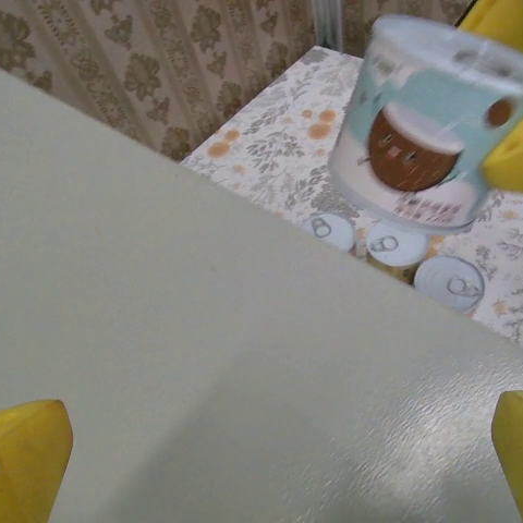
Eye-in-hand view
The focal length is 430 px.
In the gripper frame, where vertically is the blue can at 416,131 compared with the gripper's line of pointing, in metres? 0.048 up
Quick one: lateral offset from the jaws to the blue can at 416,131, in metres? 0.050 to the right
